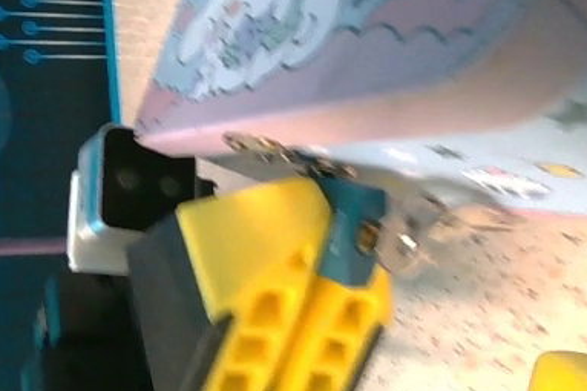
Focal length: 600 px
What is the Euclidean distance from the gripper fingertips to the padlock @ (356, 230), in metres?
0.059 m.
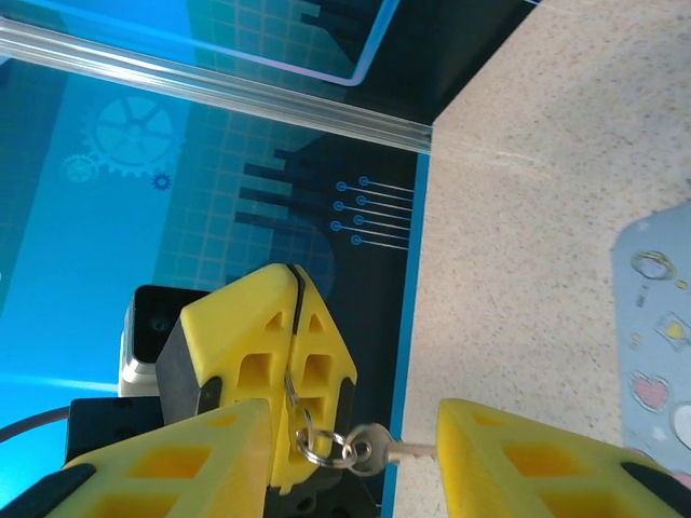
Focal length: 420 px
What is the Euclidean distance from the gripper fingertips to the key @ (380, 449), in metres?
0.036 m.
